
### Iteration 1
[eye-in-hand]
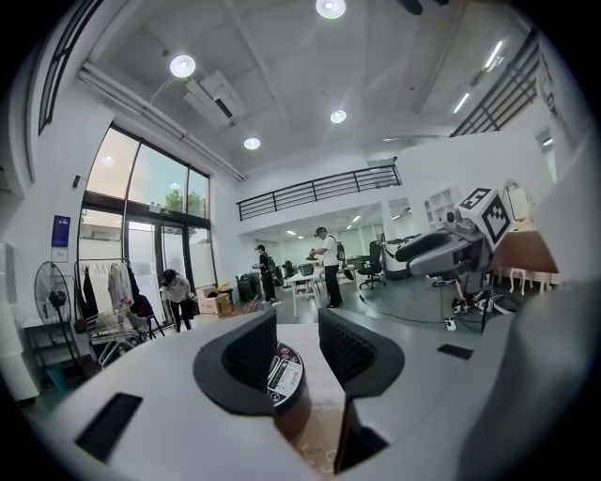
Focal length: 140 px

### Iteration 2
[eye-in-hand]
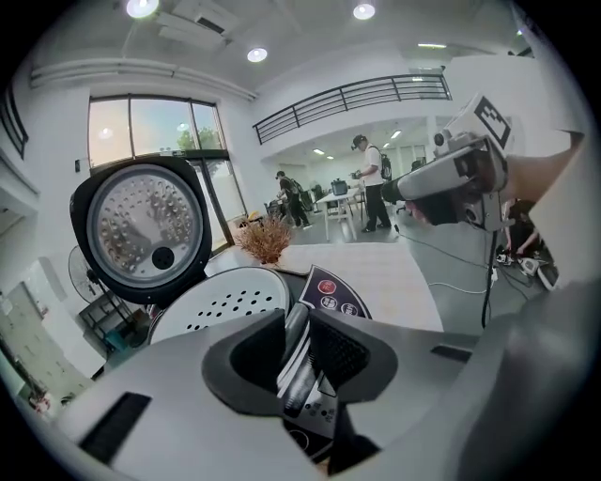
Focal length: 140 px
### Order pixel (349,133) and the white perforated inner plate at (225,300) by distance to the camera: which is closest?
The white perforated inner plate at (225,300)

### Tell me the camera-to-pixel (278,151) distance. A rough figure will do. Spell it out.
Four hundred twenty-seven centimetres

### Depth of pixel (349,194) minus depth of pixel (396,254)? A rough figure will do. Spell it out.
One hundred seventy centimetres

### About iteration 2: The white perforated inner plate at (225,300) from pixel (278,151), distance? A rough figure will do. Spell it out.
Five hundred sixteen centimetres

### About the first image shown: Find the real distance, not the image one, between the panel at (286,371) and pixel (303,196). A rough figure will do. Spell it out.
Five hundred five centimetres

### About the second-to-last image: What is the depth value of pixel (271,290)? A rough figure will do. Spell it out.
Four hundred one centimetres

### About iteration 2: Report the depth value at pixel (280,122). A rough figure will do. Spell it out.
Three hundred eighty centimetres

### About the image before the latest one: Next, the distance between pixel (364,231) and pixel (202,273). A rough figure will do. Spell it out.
Six hundred ninety-nine centimetres

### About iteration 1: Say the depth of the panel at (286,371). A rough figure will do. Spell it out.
Twenty-four centimetres

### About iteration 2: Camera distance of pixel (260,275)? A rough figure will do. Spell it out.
Twenty-three centimetres

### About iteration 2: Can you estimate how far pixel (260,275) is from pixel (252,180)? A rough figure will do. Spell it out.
Four hundred seventy centimetres

